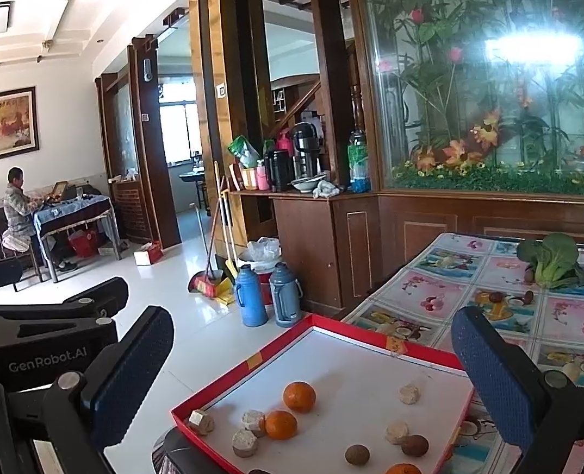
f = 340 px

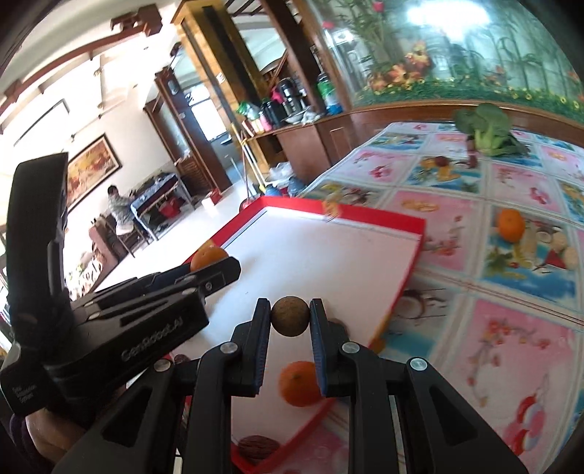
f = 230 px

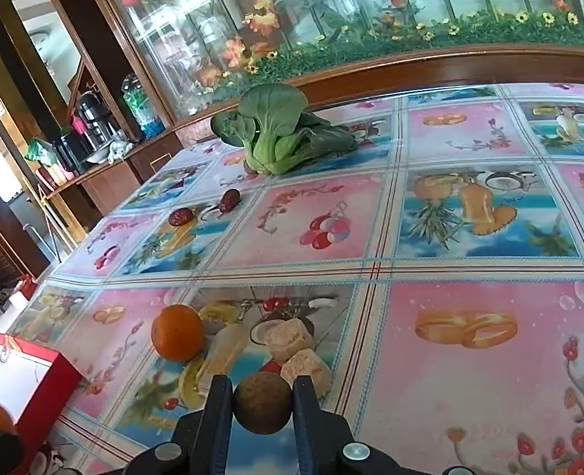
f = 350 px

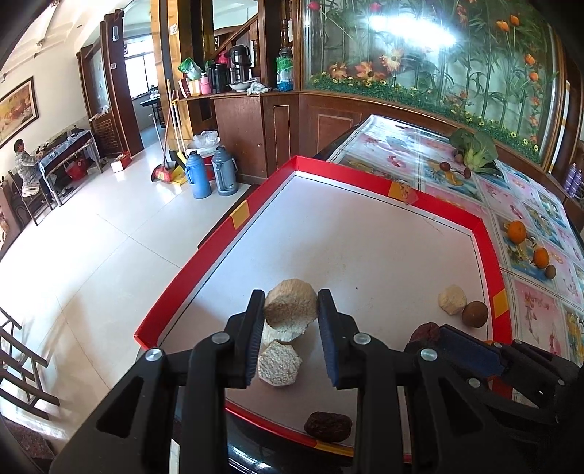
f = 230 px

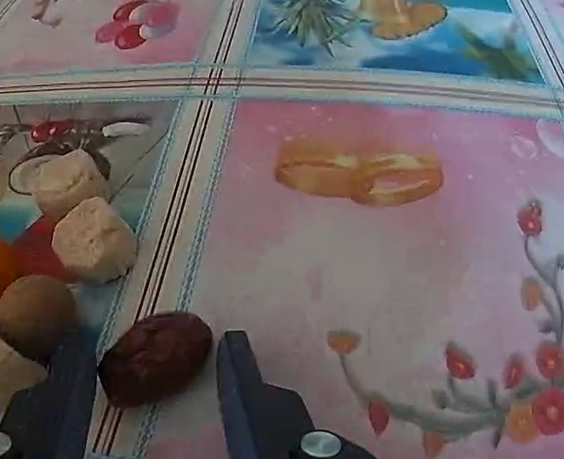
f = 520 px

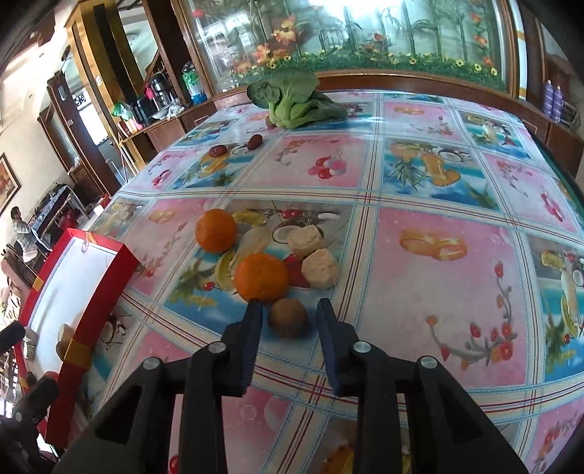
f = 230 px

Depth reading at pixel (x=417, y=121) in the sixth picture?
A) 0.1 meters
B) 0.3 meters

B)

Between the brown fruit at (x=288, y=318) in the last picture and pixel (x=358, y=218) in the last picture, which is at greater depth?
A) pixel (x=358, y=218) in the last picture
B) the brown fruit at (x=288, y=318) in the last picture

A)

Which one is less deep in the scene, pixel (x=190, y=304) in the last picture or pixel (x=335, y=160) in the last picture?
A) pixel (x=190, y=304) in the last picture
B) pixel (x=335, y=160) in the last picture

A)

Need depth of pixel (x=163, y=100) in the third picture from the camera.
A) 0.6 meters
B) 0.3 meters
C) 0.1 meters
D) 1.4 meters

D)

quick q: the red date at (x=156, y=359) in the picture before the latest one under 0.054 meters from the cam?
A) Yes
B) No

B)

